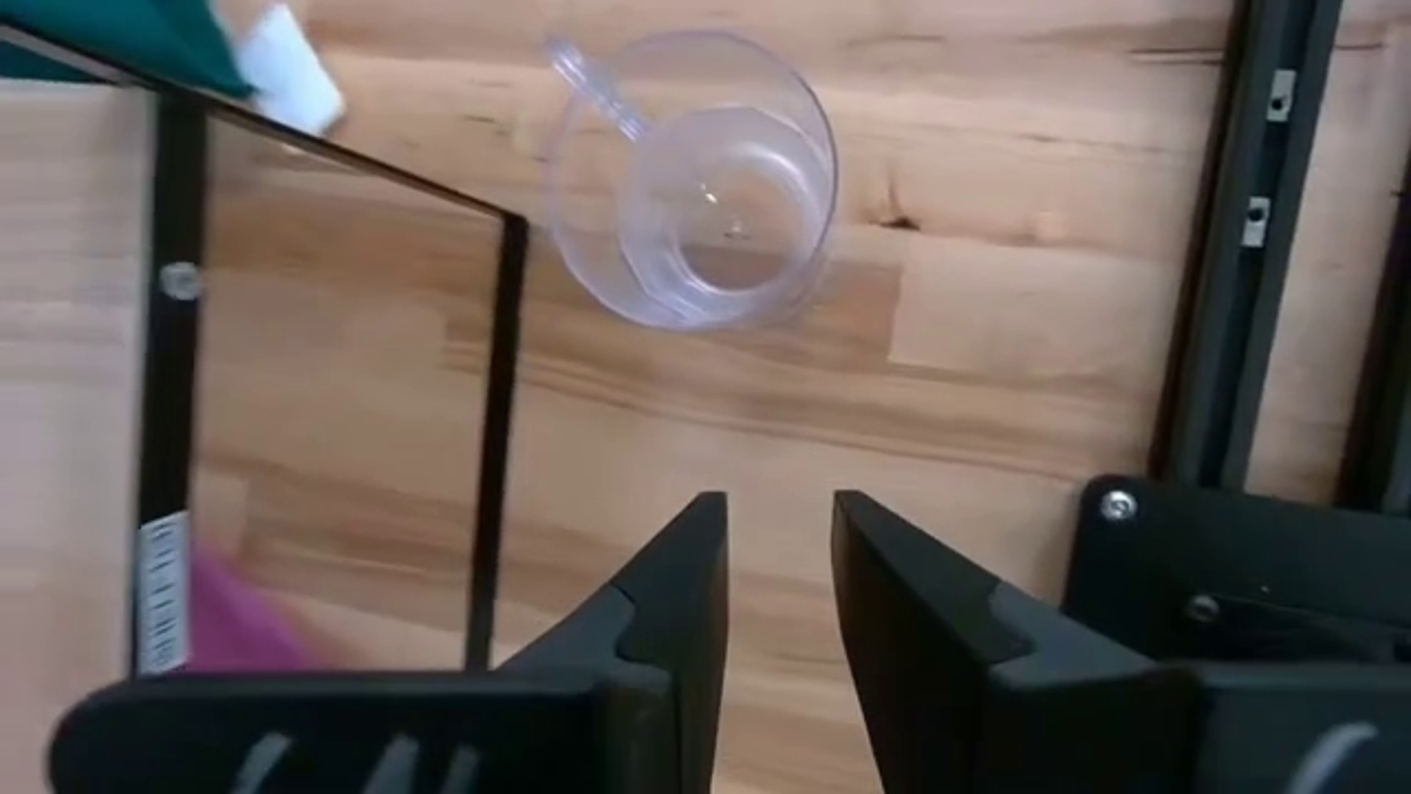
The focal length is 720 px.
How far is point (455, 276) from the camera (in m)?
0.28
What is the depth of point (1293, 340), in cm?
22.5
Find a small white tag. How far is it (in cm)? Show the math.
Position in the image: (276, 58)
Opposite edges: (253, 96), (316, 58)
Apparent size = √((316 - 253)² + (96 - 58)²) = 74 px
True size ≈ 3.0 cm
Distance from the camera = focal length × true size / apparent size = 720 × 3.0 / 74 = 29.2 cm
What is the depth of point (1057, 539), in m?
0.24
